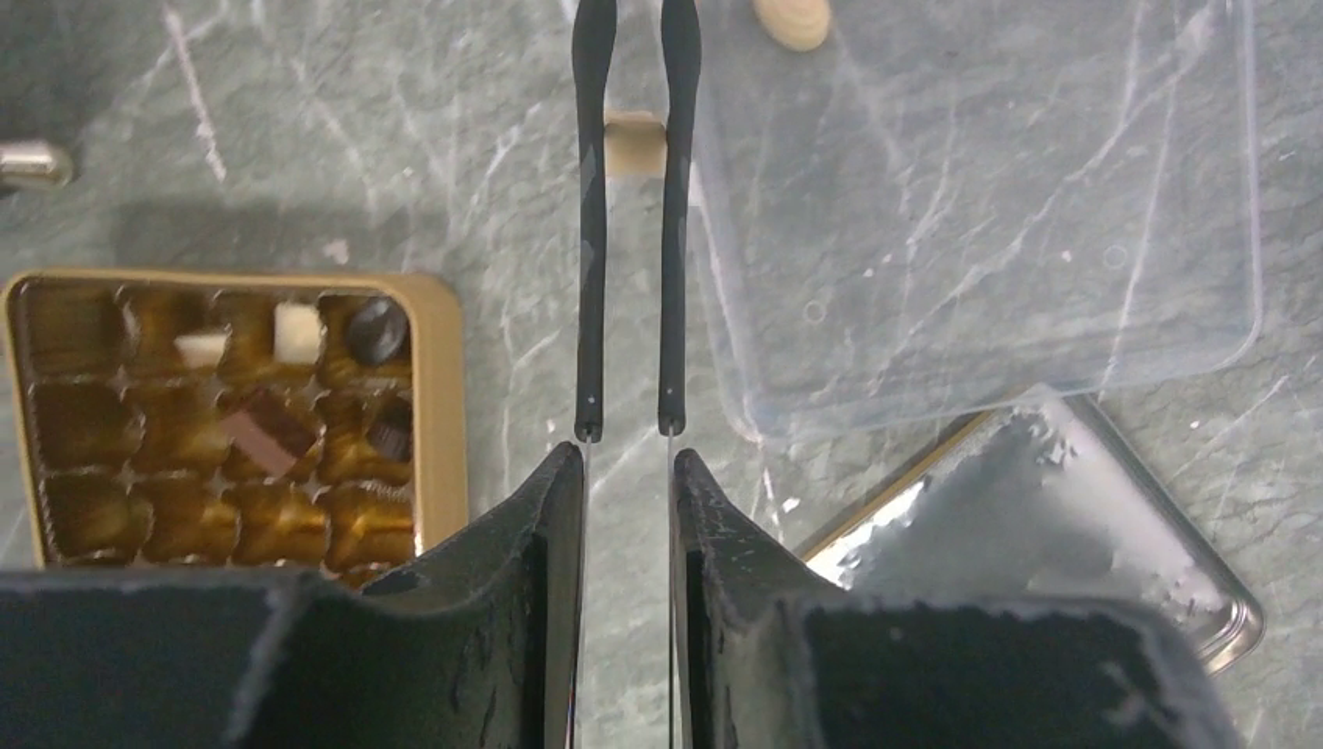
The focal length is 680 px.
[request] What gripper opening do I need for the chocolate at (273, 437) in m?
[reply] ~0.032 m
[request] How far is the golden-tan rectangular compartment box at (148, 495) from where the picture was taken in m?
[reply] ~0.306 m
